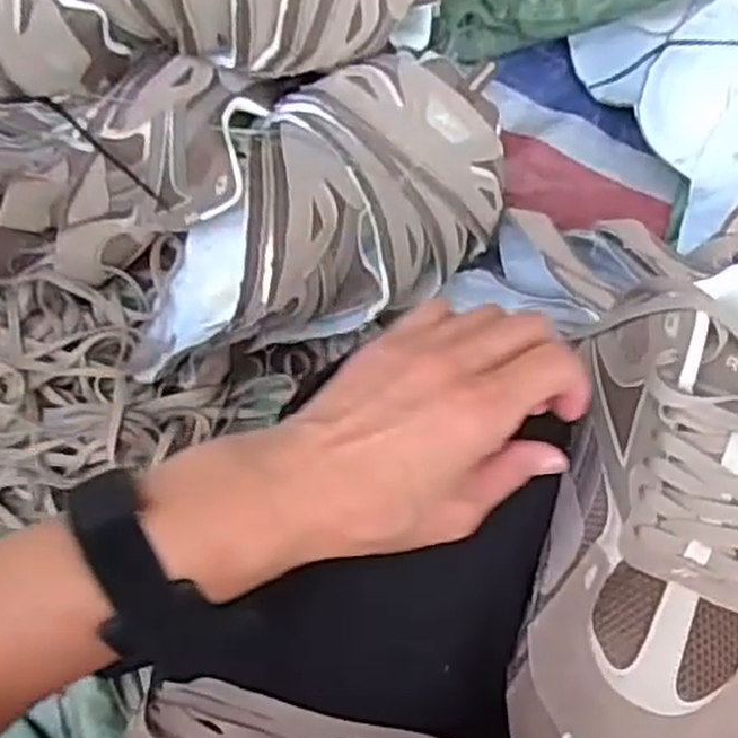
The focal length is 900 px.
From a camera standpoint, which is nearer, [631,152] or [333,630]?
[333,630]

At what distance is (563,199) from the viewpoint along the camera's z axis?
2.742 ft

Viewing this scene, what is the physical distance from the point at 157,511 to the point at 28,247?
23.21 inches

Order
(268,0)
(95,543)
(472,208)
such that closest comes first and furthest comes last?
1. (95,543)
2. (268,0)
3. (472,208)

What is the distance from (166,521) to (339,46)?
449mm

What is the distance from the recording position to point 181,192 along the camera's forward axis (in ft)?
2.367

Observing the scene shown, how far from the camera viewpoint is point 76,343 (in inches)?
30.36

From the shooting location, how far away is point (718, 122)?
0.741m

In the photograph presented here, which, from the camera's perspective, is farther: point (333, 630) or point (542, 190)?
point (542, 190)

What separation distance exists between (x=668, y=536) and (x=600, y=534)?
34mm

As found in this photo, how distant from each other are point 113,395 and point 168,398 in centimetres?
4.5

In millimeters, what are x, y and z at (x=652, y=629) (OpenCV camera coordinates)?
(120, 110, 361)

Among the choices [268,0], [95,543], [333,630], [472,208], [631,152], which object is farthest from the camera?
[631,152]

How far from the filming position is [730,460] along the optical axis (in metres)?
0.382

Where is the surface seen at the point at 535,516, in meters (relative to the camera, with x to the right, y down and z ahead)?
(0.082, 0.072, 0.427)

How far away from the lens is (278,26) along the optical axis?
64.2 cm

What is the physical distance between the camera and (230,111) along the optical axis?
70.8 cm

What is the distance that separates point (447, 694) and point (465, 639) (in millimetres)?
27

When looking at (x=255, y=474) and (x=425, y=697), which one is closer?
(x=255, y=474)

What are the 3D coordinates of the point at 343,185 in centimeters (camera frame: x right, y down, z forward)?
(-1.6, -12.6, 65.1)

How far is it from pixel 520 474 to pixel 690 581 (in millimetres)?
90

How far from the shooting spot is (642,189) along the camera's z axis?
84.4cm

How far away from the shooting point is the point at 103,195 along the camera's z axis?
73.6 cm
